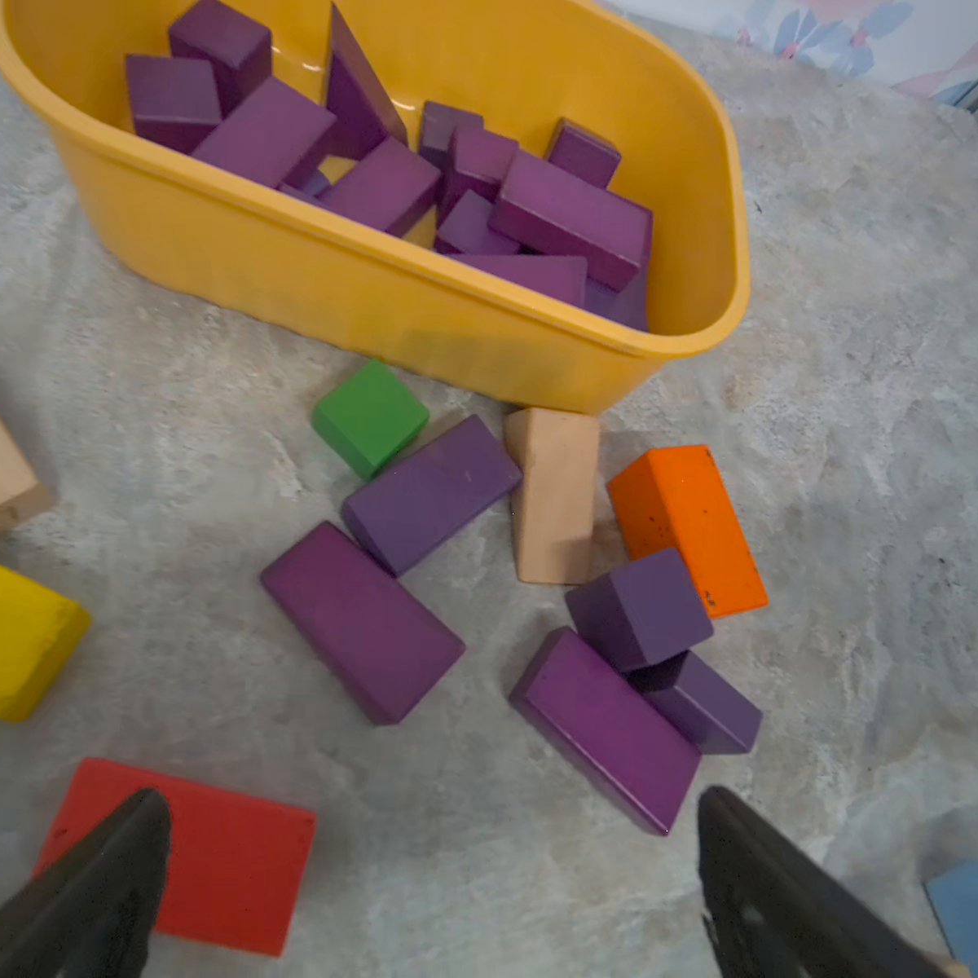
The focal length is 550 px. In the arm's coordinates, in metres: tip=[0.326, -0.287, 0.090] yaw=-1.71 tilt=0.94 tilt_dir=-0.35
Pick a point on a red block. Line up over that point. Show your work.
Red block: at (237, 837)
Spot straight below the gripper: (364, 792)
Error right in the image ≈ -0.034 m
Error up in the image ≈ -0.009 m
Image right, in the arm's axes = (cos(yaw), sin(yaw)) = (cos(-1.71), sin(-1.71)) = (-0.139, -0.990)
Image up, in the arm's axes = (-sin(yaw), cos(yaw)) = (0.990, -0.139)
Move = error right × image right + error up × image up = -0.034 × (-0.139, -0.990) + (-0.009) × (0.990, -0.139) = (-0.004, 0.035) m
New position = tip + move = (0.326, -0.287) + (-0.004, 0.035) = (0.322, -0.252) m
Length of the move = √((-0.004)² + 0.035²) = 0.035 m
Lined up to begin with (within 0.02 m)? 0.035 ≥ 0.02, so no
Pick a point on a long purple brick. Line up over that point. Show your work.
Long purple brick: at (373, 633)
Spot straight below the gripper: (364, 792)
Error right in the image ≈ -0.003 m
Error up in the image ≈ 0.040 m
Image right, in the arm's axes = (cos(yaw), sin(yaw)) = (cos(-1.71), sin(-1.71)) = (-0.139, -0.990)
Image up, in the arm's axes = (-sin(yaw), cos(yaw)) = (0.990, -0.139)
Move = error right × image right + error up × image up = -0.003 × (-0.139, -0.990) + 0.040 × (0.990, -0.139) = (0.040, -0.003) m
New position = tip + move = (0.326, -0.287) + (0.040, -0.003) = (0.366, -0.290) m
Length of the move = √(0.040² + (-0.003)²) = 0.040 m
Lined up to begin with (within 0.02 m)? 0.040 ≥ 0.02, so no
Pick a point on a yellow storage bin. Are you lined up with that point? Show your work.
Yellow storage bin: at (530, 63)
Spot straight below the gripper: (364, 792)
Error right in the image ≈ 0.051 m
Error up in the image ≈ 0.273 m
Image right, in the arm's axes = (cos(yaw), sin(yaw)) = (cos(-1.71), sin(-1.71)) = (-0.139, -0.990)
Image up, in the arm's axes = (-sin(yaw), cos(yaw)) = (0.990, -0.139)
Move = error right × image right + error up × image up = 0.051 × (-0.139, -0.990) + 0.273 × (0.990, -0.139) = (0.263, -0.088) m
New position = tip + move = (0.326, -0.287) + (0.263, -0.088) = (0.589, -0.375) m
Length of the move = √(0.263² + (-0.088)²) = 0.277 m
Lined up (within 0.02 m)? 0.277 ≥ 0.02, so no
